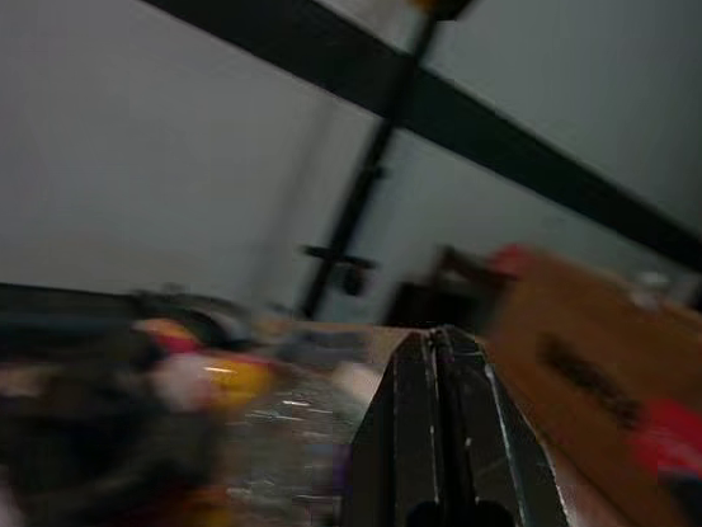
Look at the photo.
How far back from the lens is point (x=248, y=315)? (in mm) 509 mm.
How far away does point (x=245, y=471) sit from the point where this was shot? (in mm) 253 mm.
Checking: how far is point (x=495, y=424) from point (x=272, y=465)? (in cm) 21.0 cm.
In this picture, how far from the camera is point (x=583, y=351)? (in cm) 53.7 cm.
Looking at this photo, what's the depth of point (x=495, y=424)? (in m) 0.074 m.
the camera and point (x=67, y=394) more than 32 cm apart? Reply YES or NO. NO.
